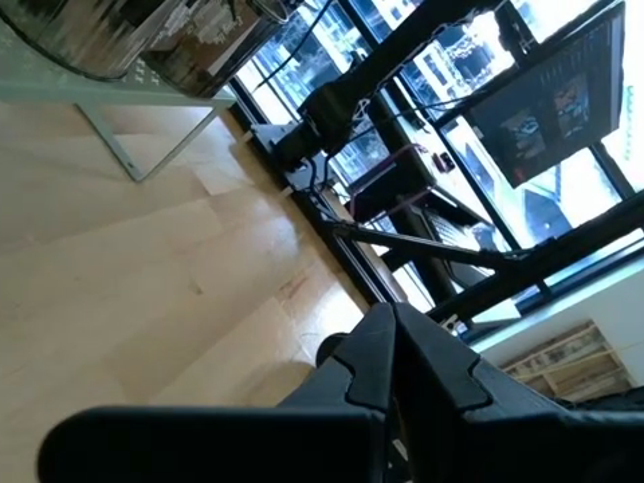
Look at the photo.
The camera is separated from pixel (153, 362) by 35.3 cm.
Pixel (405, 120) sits 114.9 cm from the camera.
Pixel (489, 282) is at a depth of 65.3 cm.
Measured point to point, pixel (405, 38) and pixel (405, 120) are 58.9 cm apart.
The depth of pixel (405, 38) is 57.3 cm.
